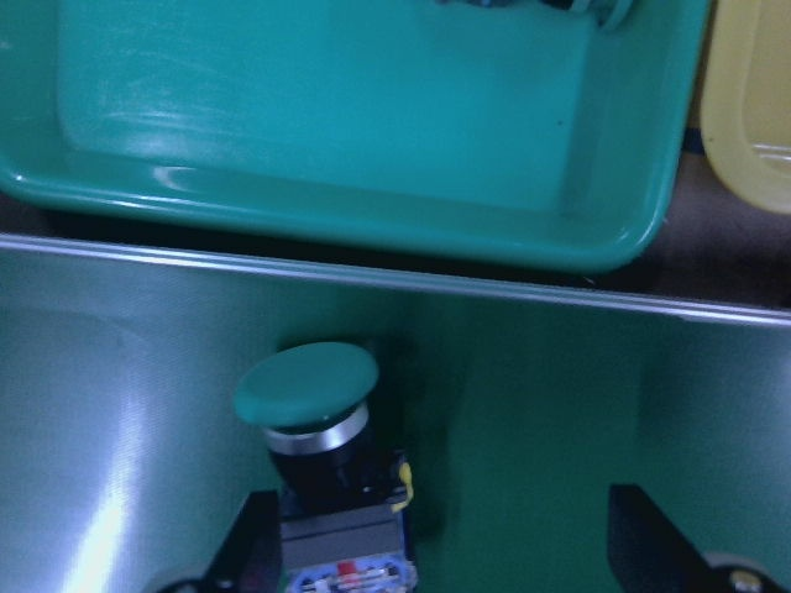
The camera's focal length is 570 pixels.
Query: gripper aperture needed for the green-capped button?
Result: 3.9 centimetres
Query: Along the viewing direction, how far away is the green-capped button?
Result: 15.2 centimetres
